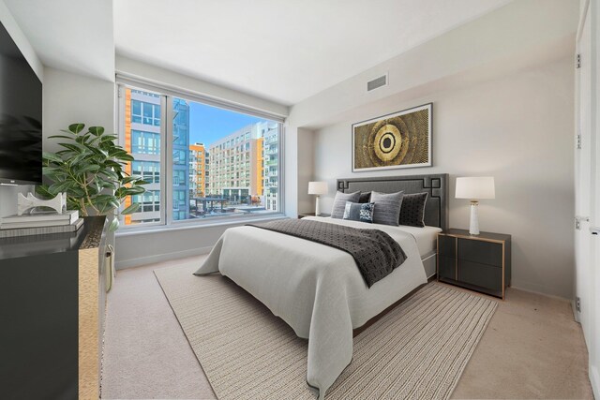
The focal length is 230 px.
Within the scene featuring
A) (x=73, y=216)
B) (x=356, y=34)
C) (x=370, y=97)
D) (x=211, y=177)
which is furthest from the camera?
(x=211, y=177)

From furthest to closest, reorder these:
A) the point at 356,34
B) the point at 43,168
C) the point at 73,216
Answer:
the point at 356,34 > the point at 43,168 > the point at 73,216

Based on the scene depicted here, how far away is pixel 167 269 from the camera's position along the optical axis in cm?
299

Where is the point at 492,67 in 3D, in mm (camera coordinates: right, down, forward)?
(1978, -1357, 2396)

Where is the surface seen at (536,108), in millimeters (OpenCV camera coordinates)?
(2391, -928, 2357)

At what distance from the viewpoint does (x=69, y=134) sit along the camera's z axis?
2.55 meters

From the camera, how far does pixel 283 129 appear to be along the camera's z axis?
5.04 meters

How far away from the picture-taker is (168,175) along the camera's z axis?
3.54 metres

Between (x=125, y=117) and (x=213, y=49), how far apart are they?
1.57 meters

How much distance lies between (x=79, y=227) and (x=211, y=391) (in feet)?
3.75

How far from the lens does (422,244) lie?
247 cm

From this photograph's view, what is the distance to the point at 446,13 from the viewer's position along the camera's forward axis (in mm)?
2307

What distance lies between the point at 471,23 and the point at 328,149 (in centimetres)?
266

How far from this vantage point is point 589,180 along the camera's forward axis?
1412mm

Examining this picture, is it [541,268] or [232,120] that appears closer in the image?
[541,268]

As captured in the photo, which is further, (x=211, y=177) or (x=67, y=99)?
(x=211, y=177)

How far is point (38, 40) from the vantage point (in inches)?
77.6

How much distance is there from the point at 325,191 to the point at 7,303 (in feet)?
12.7

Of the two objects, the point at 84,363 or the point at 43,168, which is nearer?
the point at 84,363

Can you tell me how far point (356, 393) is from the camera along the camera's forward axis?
120 cm

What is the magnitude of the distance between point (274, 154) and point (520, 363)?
14.9 feet

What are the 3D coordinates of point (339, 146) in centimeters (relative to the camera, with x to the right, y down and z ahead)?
(75, -101, 441)

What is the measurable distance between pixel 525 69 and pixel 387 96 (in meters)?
1.36
